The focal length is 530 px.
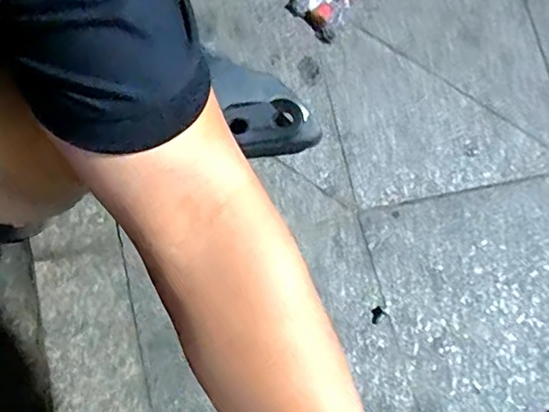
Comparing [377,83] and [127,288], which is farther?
[377,83]

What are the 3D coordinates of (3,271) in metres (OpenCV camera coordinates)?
(-0.329, 0.078, 0.590)

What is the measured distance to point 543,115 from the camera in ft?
2.485

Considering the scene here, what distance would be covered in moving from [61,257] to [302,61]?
0.398 m

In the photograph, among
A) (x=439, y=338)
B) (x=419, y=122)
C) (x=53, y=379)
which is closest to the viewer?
(x=53, y=379)

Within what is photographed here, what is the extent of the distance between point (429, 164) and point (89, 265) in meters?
0.446

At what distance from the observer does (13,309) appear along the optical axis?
0.581 meters

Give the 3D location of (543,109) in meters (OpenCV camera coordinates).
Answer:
(0.343, -0.122, 0.760)

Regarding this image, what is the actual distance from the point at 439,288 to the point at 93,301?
1.372ft

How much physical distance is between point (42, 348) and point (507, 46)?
0.718m

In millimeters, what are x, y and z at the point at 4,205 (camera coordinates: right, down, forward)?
(-172, -1, 314)

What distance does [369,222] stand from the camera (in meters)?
0.680

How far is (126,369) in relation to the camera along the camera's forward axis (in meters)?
0.583

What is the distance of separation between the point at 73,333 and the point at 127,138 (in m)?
0.432

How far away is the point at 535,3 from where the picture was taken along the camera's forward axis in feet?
2.602

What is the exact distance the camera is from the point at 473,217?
2.310ft

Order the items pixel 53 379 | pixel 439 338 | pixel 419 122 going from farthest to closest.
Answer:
pixel 419 122, pixel 439 338, pixel 53 379

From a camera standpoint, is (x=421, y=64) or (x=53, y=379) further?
(x=421, y=64)

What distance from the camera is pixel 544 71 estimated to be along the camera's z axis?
77.5cm

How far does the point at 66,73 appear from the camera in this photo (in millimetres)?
222

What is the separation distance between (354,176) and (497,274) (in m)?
0.208

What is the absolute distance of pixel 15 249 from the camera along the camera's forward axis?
0.600m

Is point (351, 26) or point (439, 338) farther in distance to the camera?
point (351, 26)
